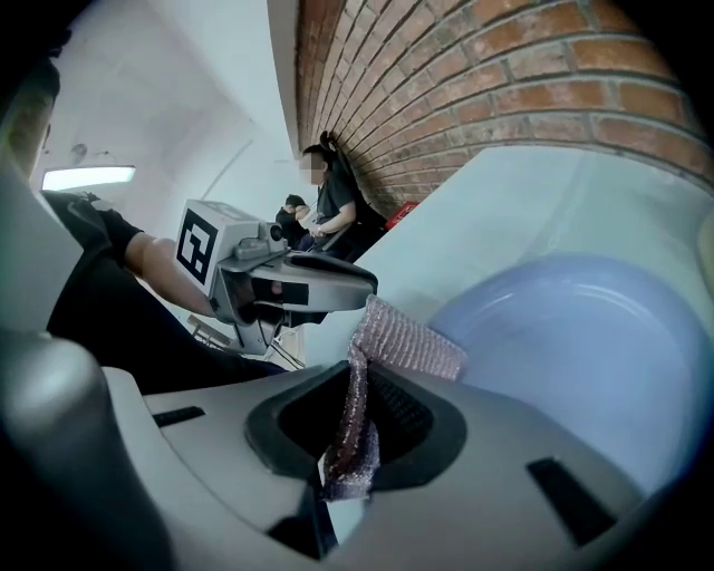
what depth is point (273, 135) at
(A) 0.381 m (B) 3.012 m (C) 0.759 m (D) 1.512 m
(D)
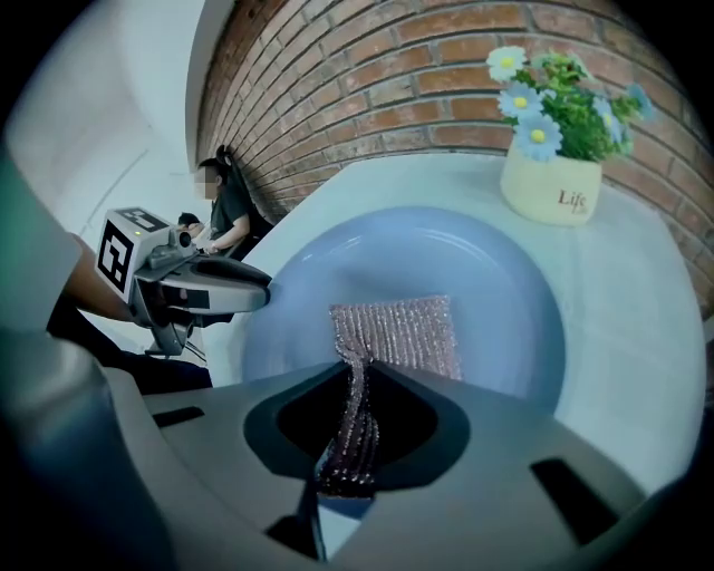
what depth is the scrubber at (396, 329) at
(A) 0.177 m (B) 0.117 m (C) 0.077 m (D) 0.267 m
(B)
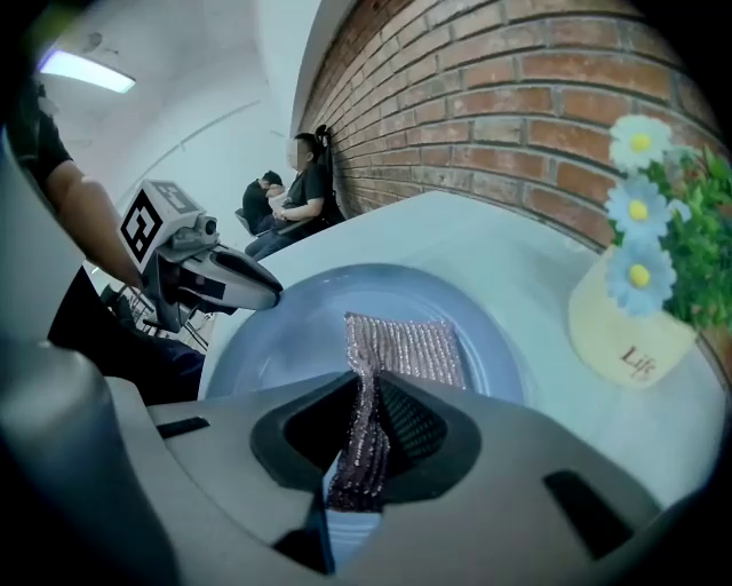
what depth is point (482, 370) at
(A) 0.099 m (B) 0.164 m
(A)
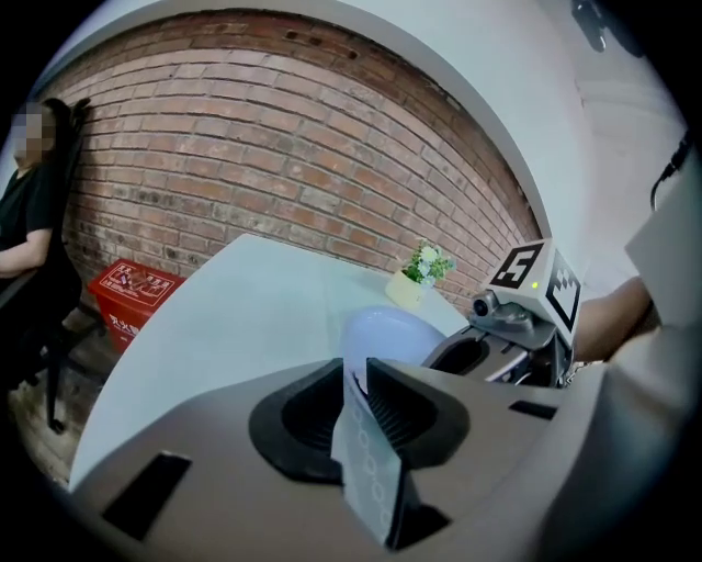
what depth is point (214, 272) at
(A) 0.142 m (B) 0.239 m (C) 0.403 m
(B)
